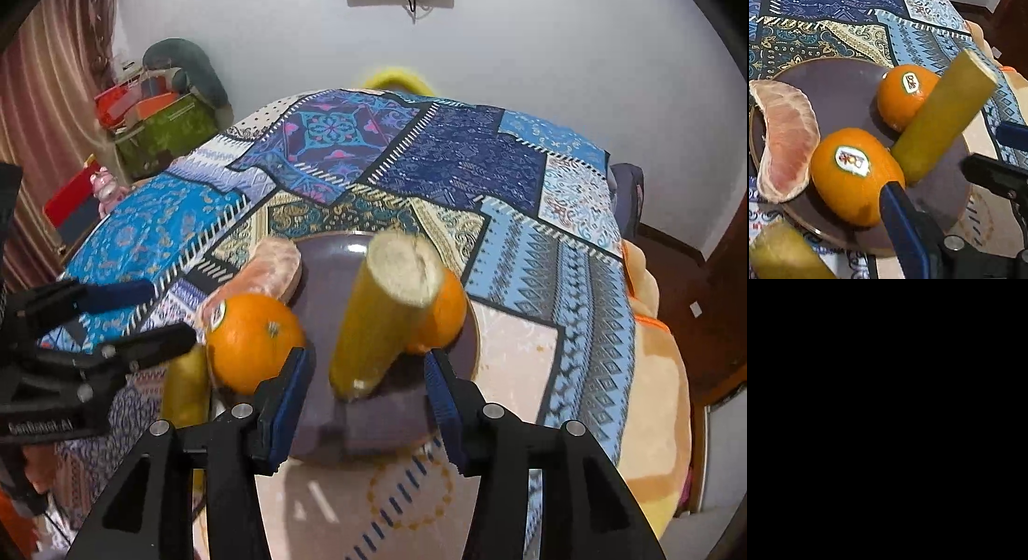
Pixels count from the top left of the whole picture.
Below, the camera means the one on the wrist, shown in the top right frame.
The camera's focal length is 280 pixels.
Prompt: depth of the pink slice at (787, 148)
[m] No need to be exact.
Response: Somewhere near 0.17 metres.

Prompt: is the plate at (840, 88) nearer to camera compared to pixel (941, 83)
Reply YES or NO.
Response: NO

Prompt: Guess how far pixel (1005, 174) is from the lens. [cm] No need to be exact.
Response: It's roughly 15 centimetres from the lens.

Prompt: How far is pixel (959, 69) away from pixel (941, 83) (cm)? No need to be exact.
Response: My estimate is 2 centimetres.

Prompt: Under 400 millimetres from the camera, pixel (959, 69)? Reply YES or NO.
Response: YES

